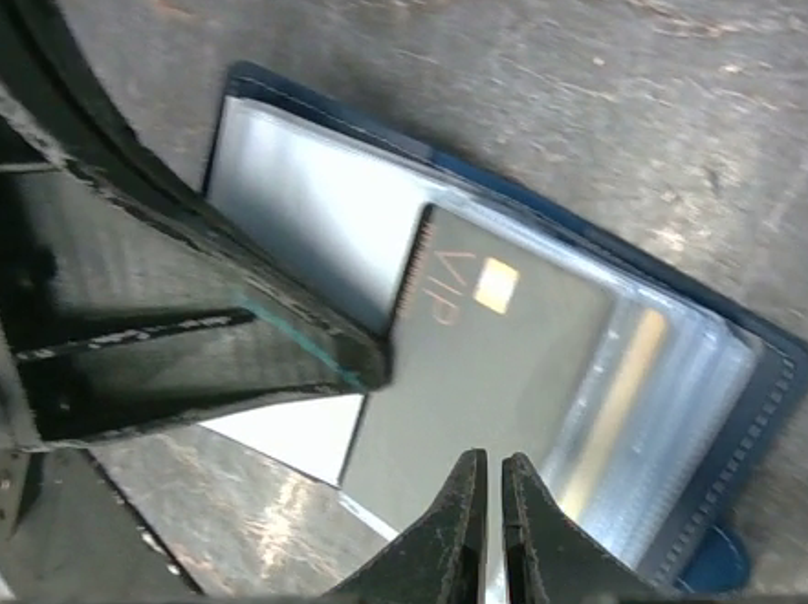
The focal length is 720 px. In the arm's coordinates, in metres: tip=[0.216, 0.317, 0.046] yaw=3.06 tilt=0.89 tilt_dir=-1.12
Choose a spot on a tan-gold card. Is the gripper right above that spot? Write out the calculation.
Tan-gold card: pixel (620, 403)
Going straight down, the gripper lands at: (555, 440)
Offset right in the picture ≈ 0.016 m
Offset up in the picture ≈ 0.010 m
Picture right, in the arm's axes = (cos(yaw), sin(yaw)) = (cos(3.06), sin(3.06)) = (-0.997, 0.082)
Picture up, in the arm's axes = (-sin(yaw), cos(yaw)) = (-0.082, -0.997)
Move = offset right * picture right + offset up * picture up = 0.016 * (-0.997, 0.082) + 0.010 * (-0.082, -0.997) = (-0.017, -0.009) m
Goal = tip + move = (0.216, 0.317) + (-0.017, -0.009) = (0.199, 0.308) m
Distance to move = sqrt((-0.017)^2 + (-0.009)^2) = 0.019 m
Lined up (within 0.02 m)? 0.019 < 0.02, so yes
